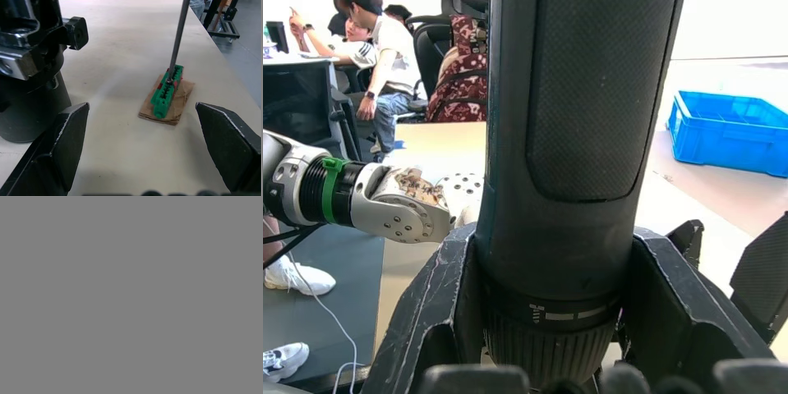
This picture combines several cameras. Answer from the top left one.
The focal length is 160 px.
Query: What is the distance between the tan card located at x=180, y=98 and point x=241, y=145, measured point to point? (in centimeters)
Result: 6.3cm.
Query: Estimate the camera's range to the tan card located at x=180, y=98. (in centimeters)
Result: 12.2cm.
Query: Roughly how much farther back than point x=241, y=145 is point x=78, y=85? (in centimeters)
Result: 7.0cm.
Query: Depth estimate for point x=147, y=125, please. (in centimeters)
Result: 10.6cm.
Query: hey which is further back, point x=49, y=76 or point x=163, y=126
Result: Point x=163, y=126.
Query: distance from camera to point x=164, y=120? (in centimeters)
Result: 10.8cm.
